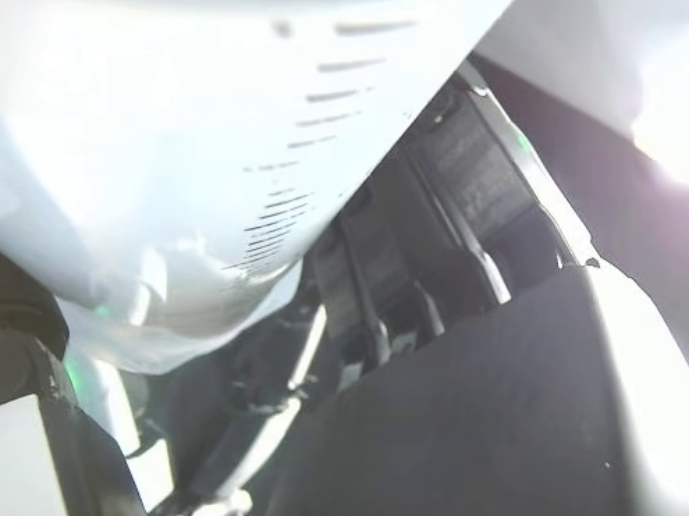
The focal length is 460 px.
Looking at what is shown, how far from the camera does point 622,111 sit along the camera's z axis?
425 millimetres

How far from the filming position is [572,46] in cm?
40.9

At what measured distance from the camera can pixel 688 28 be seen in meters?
0.34

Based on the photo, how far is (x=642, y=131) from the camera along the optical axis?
0.42 meters

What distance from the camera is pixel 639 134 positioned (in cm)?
42.8

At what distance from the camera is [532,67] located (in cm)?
45.0
